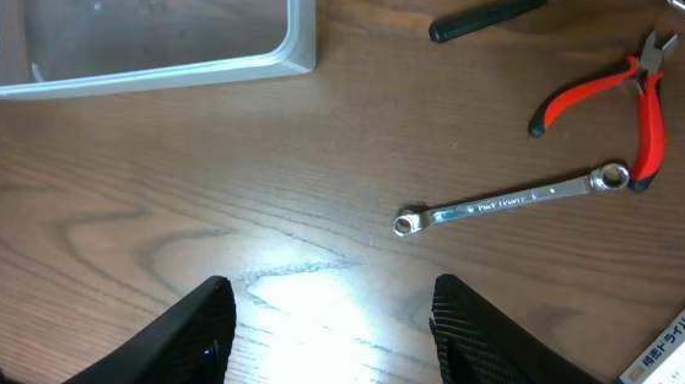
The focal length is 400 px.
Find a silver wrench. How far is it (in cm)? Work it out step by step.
Location: (609, 177)
Edges: (394, 224), (629, 173)
Size in pixels = sqrt((629 - 394)**2 + (224 - 173)**2) = 240 px
Real size ~ 16.6 cm
Depth = focal length * real size / size in pixels = 400 * 16.6 / 240 = 27.7 cm
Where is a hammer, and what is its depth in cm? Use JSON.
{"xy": [470, 21], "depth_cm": 29.1}
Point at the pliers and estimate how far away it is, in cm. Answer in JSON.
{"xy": [642, 69], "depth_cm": 26.8}
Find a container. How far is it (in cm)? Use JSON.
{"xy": [75, 17], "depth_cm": 37.1}
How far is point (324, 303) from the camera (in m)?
0.33
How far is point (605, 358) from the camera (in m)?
0.28
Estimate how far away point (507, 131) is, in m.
0.29
